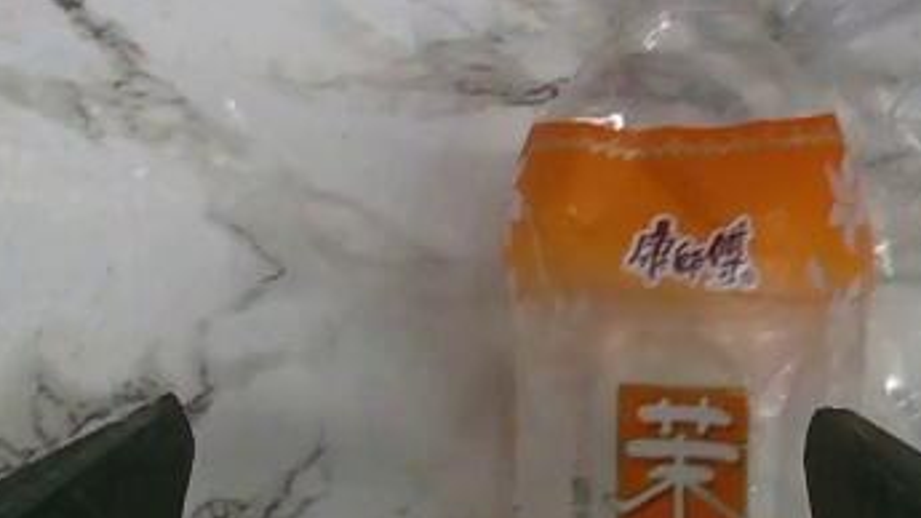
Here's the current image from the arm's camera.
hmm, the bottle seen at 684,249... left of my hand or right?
Right, I think.
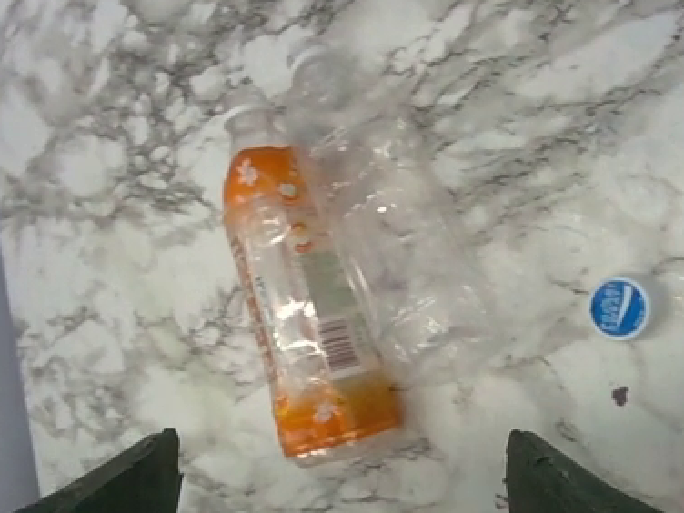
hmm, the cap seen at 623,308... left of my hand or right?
Right, I think.
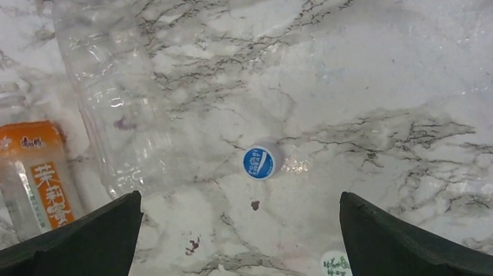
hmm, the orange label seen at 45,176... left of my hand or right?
Left, I think.
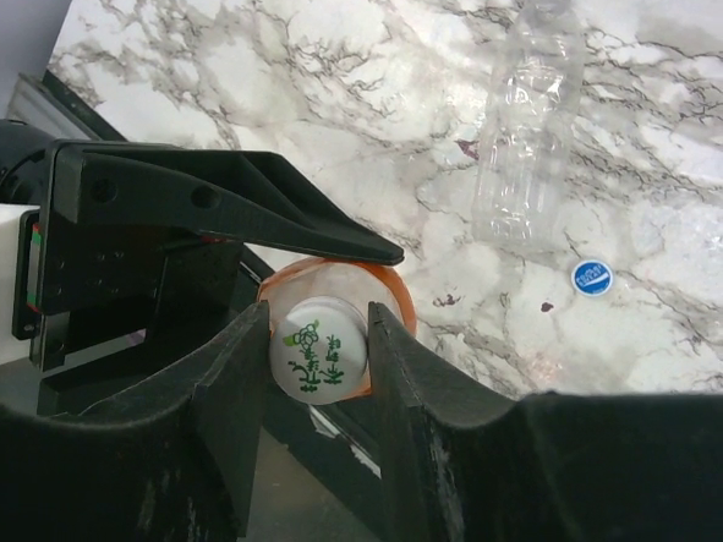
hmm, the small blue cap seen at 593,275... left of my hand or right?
Right, I think.
